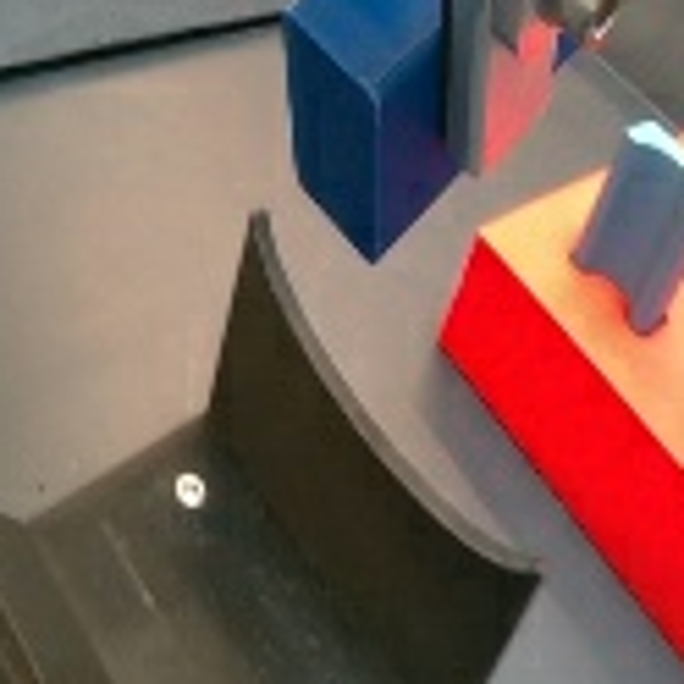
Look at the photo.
Q: I want to know how far the spot at 140,35 is from the camera. Give it in cm.
A: 43.3
Q: Given the spot at 631,394 and the spot at 488,543, return the one closer to the camera.
A: spot at 488,543
Q: distance from camera to the spot at 118,532? Give it in cm.
A: 27.7
Q: What is the depth value of the spot at 350,146? Give it in cm.
A: 14.5
Q: From the camera's viewpoint, is the spot at 333,526 closer in than the spot at 615,317?
A: yes
